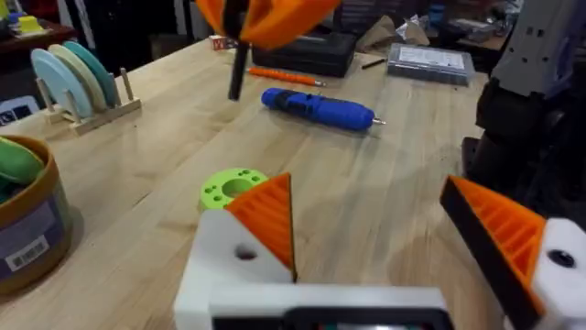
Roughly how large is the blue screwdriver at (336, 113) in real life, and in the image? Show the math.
Real size ≈ 23.0 cm
Opposite edges: (261, 98), (386, 123)
Size in the image = √((386 − 261)² + (123 − 98)²) = 127 px
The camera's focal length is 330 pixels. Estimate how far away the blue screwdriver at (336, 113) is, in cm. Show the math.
Depth = focal length × real size / size in the image = 330 × 23.0 / 127 = 59.8 cm
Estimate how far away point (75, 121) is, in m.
0.523
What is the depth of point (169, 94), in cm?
65.6
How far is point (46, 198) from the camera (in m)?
0.292
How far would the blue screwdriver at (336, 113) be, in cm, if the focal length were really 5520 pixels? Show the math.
Depth = focal length × real size / size in the image = 5520 × 23.0 / 127 = 999.7 cm
